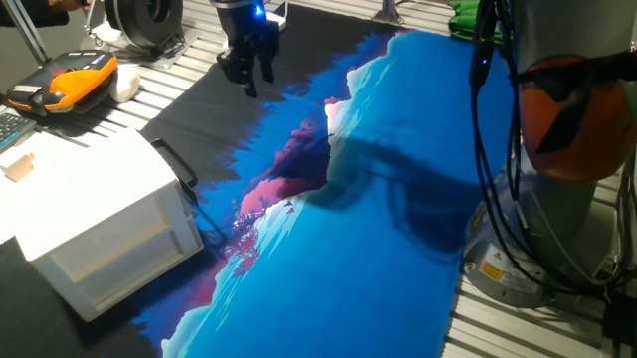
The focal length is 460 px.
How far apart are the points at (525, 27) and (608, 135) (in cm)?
14.2
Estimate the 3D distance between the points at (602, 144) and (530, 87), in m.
0.094
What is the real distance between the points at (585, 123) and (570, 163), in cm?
4.7
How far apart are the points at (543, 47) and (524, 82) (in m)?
0.044
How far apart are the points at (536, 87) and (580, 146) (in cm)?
7.8
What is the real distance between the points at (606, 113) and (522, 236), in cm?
26.0
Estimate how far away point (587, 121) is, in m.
0.470
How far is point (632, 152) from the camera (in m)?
0.477
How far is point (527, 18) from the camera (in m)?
0.486
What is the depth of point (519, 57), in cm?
51.5
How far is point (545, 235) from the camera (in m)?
0.651
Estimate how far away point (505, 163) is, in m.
0.715
